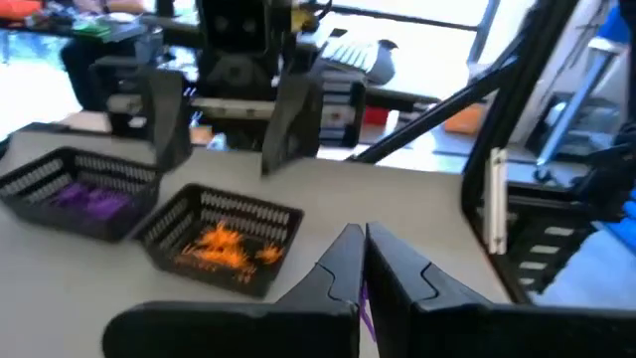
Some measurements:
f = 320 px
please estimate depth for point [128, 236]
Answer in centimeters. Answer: Approximately 38.4 centimeters.
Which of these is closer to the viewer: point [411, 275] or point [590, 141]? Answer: That's point [411, 275].
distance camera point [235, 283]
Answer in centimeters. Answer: Point [235, 283] sits about 33.3 centimeters away.
